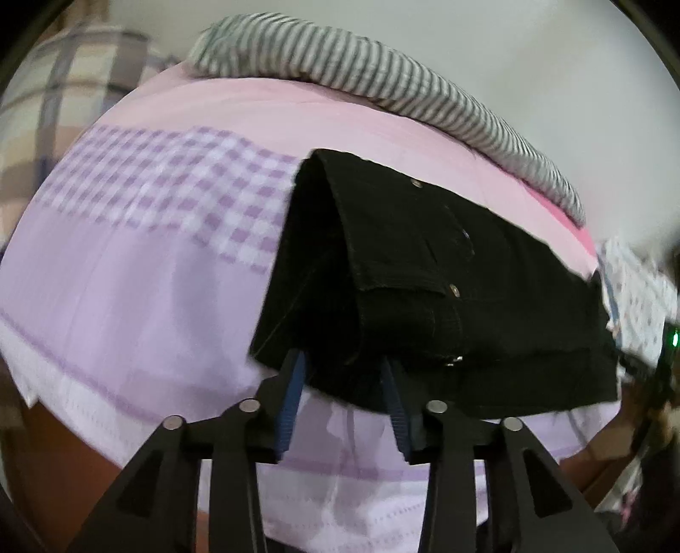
How much distance separates the camera from the spot at (275, 456)? In mm, please.

62 millimetres

How far is it from the spot at (544, 434) over to the spot at (149, 113)? In mm, please.

593 millimetres

which is deeper the spot at (544, 434) or the spot at (493, 124)

The spot at (493, 124)

How far back from the lens is the spot at (149, 113)? In mm, please.

196 millimetres

Judge whether the spot at (406, 386) lies more than 41 millimetres away from the camera. Answer yes or no.

Yes

